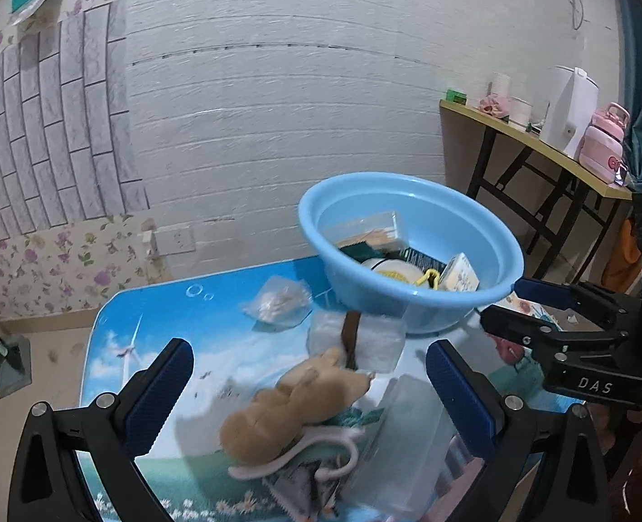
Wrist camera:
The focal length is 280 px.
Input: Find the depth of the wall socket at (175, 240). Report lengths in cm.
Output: 75.0 cm
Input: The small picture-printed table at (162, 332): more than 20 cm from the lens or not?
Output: Yep
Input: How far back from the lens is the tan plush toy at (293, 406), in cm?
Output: 17.1 cm
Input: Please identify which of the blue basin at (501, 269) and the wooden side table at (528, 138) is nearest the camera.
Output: The blue basin
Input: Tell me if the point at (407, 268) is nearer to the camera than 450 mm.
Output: Yep
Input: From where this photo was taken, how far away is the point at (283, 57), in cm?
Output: 53.8 cm
